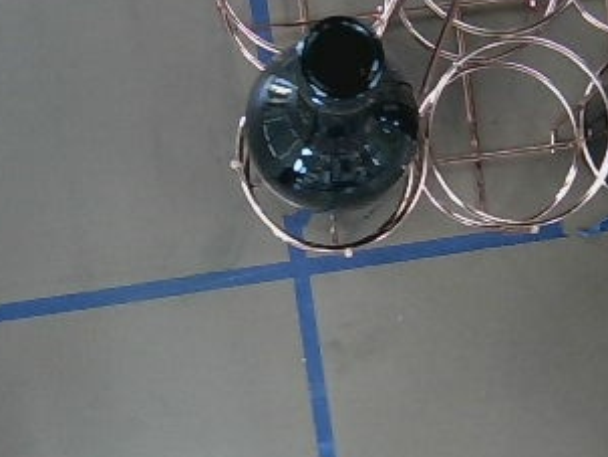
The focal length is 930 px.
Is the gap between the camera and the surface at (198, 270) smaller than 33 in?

Yes.

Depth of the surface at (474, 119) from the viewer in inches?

20.9 in.

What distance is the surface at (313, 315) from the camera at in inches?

20.9 in.

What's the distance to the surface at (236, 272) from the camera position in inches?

21.0 in.

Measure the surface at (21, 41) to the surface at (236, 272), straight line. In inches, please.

7.1 in.

